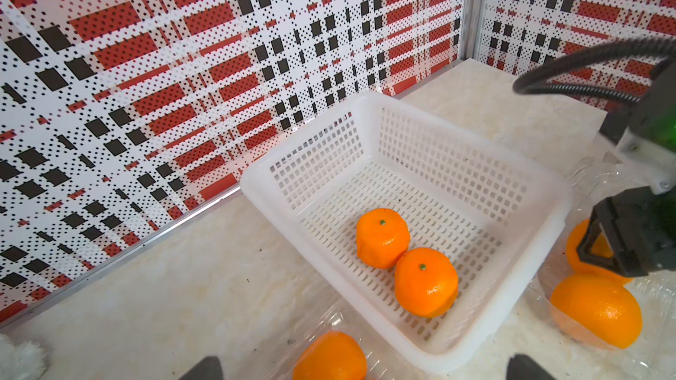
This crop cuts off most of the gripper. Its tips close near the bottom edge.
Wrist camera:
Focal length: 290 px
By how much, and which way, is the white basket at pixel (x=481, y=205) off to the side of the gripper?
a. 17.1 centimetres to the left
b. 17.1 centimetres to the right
b
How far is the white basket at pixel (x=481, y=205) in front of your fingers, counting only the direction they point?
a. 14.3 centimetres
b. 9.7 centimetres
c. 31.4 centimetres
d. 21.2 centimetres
c
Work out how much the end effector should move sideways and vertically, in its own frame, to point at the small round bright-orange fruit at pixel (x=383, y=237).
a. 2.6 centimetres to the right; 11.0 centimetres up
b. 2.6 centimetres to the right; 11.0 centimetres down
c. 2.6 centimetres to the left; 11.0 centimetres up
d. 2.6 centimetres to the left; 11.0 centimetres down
b
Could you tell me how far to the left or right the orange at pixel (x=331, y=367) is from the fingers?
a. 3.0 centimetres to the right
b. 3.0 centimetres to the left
b
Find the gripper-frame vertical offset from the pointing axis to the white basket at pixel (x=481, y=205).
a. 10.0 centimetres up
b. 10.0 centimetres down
b
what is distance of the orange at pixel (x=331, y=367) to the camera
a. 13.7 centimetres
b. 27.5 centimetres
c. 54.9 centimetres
b
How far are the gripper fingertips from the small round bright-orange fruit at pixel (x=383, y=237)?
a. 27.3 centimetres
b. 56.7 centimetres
a
